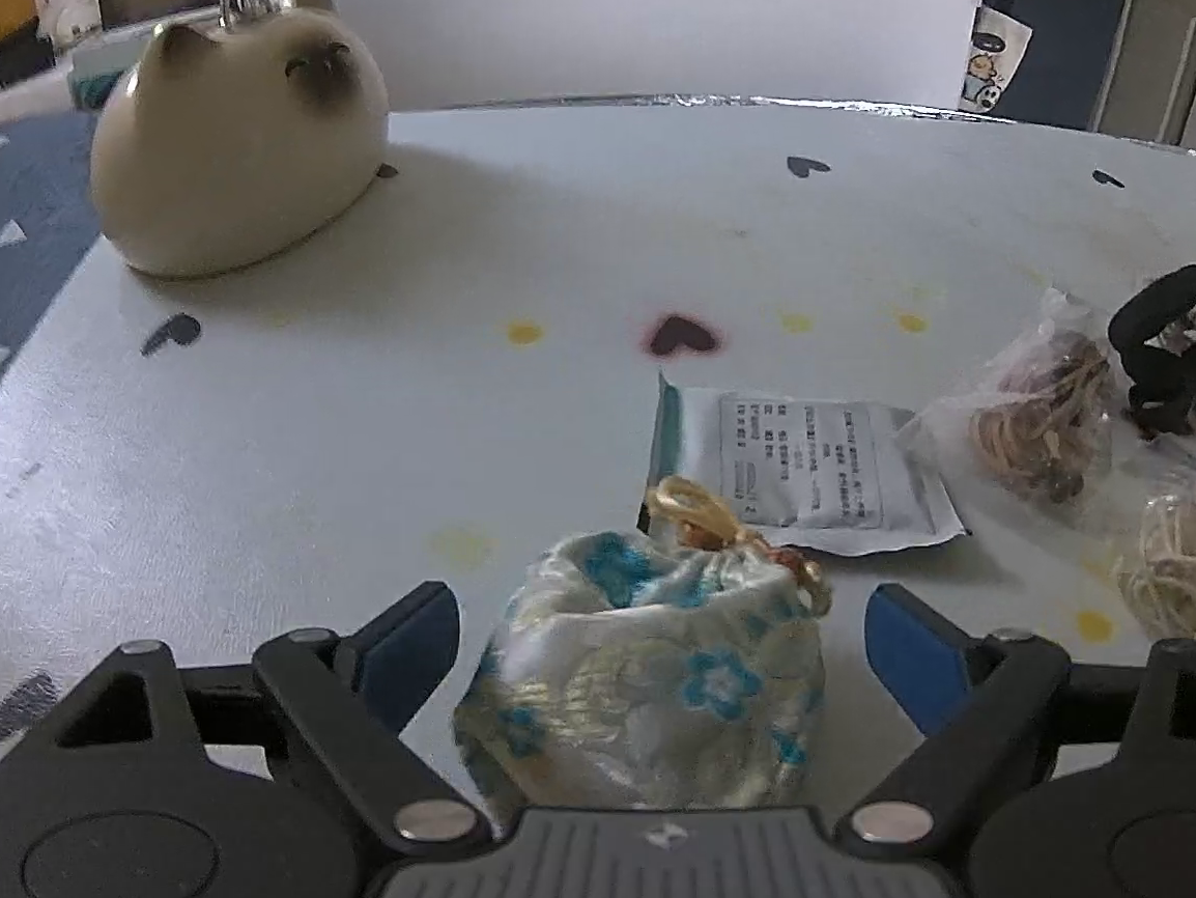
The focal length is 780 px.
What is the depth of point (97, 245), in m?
0.343
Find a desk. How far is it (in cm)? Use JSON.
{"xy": [480, 241], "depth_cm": 35.1}
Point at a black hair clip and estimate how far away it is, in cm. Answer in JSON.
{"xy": [1185, 344], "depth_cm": 26.3}
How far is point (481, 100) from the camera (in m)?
1.226
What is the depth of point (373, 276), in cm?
32.5
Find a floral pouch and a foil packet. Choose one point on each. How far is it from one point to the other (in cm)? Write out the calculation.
Floral pouch: pixel (656, 681), depth ≈ 11.9 cm
Foil packet: pixel (812, 474), depth ≈ 24.5 cm
Gap in the image plane ≈ 5.4 cm
Depth gap = 24.5 - 11.9 = 12.6 cm
Distance = √(gap in the image plane² + depth gap²) = √(5.4² + 12.6²) = 13.7 cm
